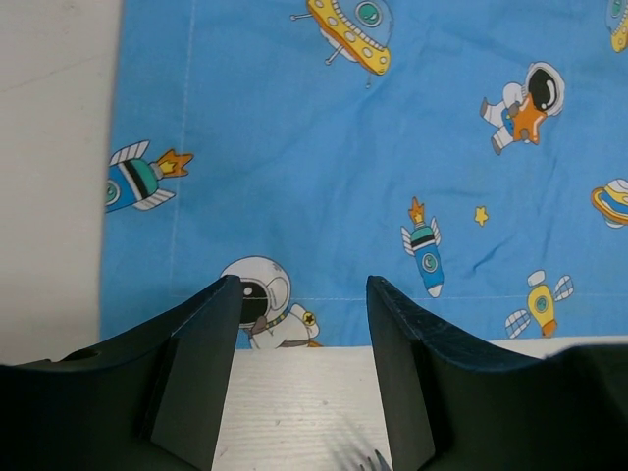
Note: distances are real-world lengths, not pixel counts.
Measure how far point (183, 169) and point (105, 202) are from each other.

Somewhere around 3.5 centimetres.

How far away does point (105, 202) sit from the point where this was shot?

16.3 centimetres from the camera.

Determine the additional camera distance of point (355, 261) over point (183, 169).

It's 3.3 centimetres deeper.

